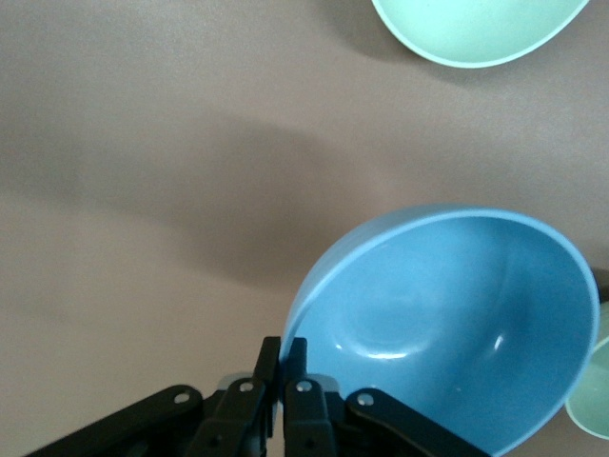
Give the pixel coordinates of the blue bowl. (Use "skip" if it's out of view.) <448, 325>
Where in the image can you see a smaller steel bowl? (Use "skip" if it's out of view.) skip
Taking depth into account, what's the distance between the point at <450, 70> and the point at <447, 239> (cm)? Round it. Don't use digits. sixteen centimetres
